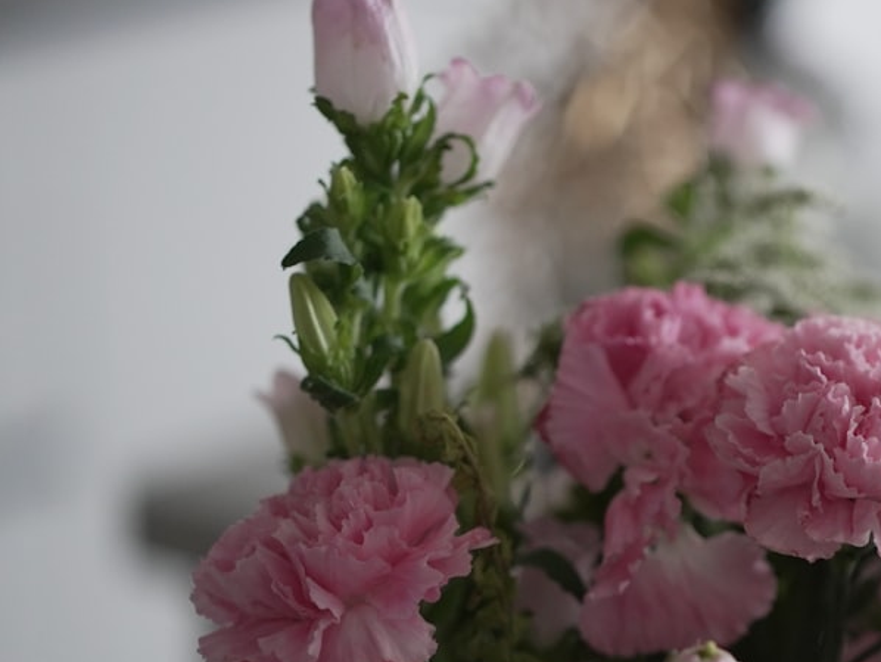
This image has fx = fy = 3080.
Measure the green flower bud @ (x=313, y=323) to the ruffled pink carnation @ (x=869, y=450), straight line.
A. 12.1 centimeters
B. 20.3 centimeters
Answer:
A
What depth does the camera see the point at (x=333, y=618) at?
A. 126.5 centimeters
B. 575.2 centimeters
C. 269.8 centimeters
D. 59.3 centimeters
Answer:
D
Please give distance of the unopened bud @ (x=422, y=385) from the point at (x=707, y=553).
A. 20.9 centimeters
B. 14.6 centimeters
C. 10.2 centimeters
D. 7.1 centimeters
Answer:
D
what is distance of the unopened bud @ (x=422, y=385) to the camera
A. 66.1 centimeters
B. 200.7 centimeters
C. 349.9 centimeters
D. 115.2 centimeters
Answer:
A
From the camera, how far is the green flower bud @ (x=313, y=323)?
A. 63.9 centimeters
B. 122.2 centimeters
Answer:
A
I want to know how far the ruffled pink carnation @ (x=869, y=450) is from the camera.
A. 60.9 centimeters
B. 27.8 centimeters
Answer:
A
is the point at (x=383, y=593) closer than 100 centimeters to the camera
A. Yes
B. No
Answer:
A
